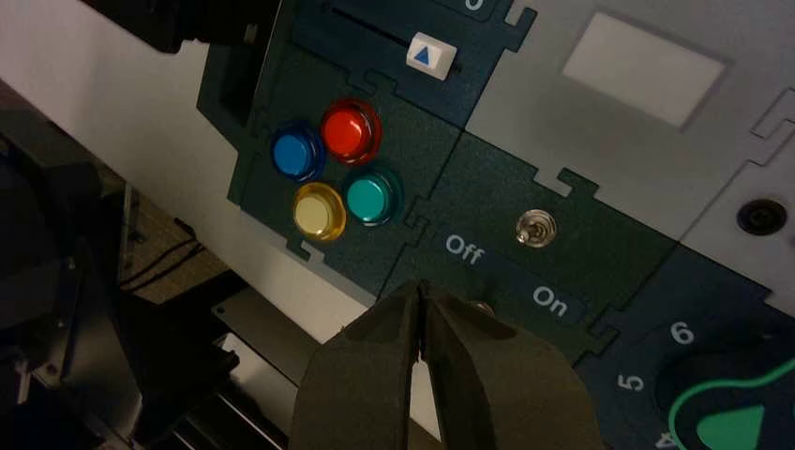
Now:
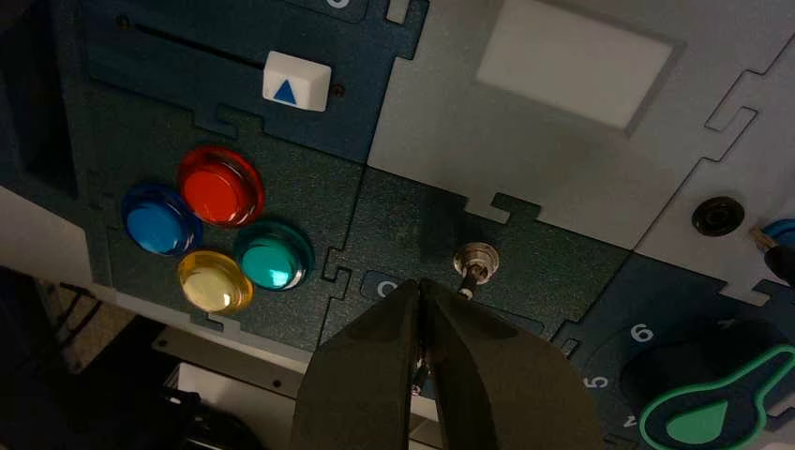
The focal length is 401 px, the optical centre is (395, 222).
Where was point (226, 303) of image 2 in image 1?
[322, 230]
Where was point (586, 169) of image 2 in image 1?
[642, 157]
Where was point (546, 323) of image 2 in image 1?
[588, 305]
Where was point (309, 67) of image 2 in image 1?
[443, 44]
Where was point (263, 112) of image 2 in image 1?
[399, 77]
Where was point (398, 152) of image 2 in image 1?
[491, 122]
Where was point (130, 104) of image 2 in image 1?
[308, 62]
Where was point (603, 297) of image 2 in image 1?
[645, 285]
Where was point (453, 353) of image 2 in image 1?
on the gripper
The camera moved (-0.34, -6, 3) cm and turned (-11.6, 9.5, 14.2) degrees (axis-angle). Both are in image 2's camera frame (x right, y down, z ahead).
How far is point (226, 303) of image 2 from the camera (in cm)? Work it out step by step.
In image 1: (322, 230)
Lens distortion: small
With the camera's turn undone = (322, 230) rotated by (11.6, -9.5, -14.2) degrees = (244, 175)
Disparity in y = 175 - 303 = -128 px
Pixels from centre = 175 - 222 = -47 px
Depth = (focal length * move down - pixels from centre * move ahead) / disparity = (401 * (-6) - (-47) * 3) / (-128) = (-2406 - (-141)) / (-128) = -2265 / (-128) = 17.7 cm
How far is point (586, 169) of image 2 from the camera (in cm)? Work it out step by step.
In image 1: (642, 157)
Lens distortion: small
With the camera's turn undone = (642, 157) rotated by (11.6, -9.5, -14.2) degrees = (539, 28)
Disparity in y = 28 - 169 = -141 px
Pixels from centre = 28 - 222 = -194 px
Depth = (focal length * move down - pixels from centre * move ahead) / disparity = (401 * (-6) - (-194) * 3) / (-141) = (-2406 - (-582)) / (-141) = -1824 / (-141) = 12.9 cm
